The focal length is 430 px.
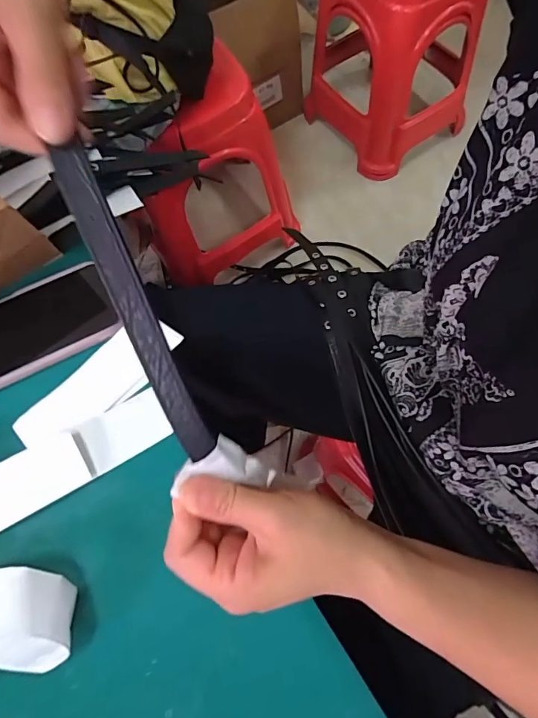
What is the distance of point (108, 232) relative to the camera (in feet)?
0.719

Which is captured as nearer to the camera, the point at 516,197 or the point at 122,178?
the point at 516,197

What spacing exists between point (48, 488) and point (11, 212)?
22.0cm

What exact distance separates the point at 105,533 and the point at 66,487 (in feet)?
0.154

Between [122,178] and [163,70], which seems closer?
[122,178]

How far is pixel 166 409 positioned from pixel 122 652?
209 millimetres

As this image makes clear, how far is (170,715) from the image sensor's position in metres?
0.318

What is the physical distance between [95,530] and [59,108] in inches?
11.62

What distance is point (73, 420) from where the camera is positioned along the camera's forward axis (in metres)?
0.381

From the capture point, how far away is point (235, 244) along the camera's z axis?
3.686ft

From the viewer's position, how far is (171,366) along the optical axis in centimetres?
22.9

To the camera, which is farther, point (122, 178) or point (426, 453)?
point (122, 178)

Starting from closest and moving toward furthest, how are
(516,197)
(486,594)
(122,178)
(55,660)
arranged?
(516,197) → (486,594) → (55,660) → (122,178)

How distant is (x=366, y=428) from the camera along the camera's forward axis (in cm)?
45.6

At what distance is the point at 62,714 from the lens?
0.321 metres

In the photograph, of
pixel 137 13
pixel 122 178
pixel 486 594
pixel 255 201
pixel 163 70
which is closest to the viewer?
pixel 486 594

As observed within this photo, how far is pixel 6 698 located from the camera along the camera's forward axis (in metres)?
0.329

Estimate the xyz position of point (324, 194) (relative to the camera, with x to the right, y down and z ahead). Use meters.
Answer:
(0.176, -0.518, 1.315)

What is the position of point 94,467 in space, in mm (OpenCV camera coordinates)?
(-139, 86, 371)

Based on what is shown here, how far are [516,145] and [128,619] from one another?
394mm

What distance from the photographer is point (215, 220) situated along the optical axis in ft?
4.062

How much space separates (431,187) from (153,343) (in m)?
1.215

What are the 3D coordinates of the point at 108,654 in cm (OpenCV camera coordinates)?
(-11.1, 20.7, 33.2)
